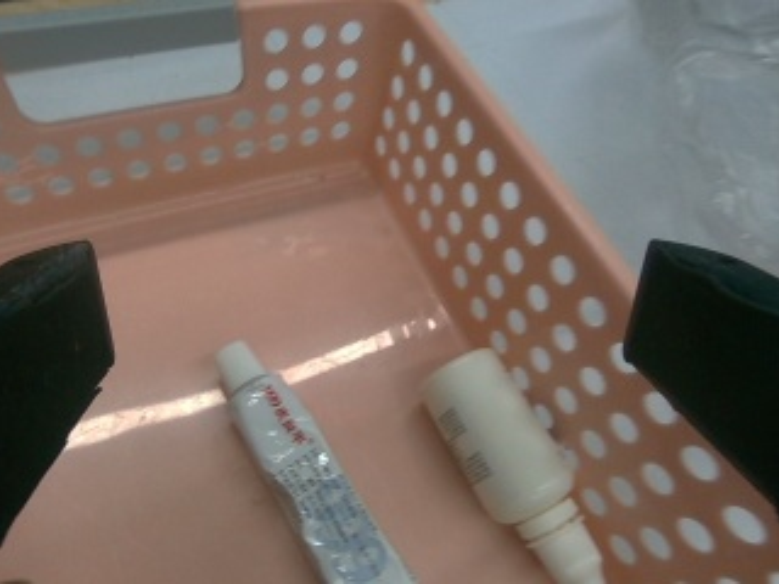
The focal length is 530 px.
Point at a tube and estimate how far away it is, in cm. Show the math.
Location: (354, 553)
Opposite edges: (275, 492), (333, 456)
Apparent size = sqrt((333 - 275)**2 + (492 - 456)**2) = 68 px
True size ~ 2.1 cm
Distance from the camera = focal length * true size / apparent size = 530 * 2.1 / 68 = 16.4 cm
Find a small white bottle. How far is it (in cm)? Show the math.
Location: (502, 448)
Opposite edges: (479, 499), (558, 452)
Apparent size = sqrt((558 - 479)**2 + (499 - 452)**2) = 92 px
True size ~ 2.9 cm
Distance from the camera = focal length * true size / apparent size = 530 * 2.9 / 92 = 16.7 cm
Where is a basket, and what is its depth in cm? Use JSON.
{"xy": [324, 212], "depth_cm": 24.0}
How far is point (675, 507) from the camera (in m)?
0.140
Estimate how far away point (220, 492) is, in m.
0.176
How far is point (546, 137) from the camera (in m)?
0.287
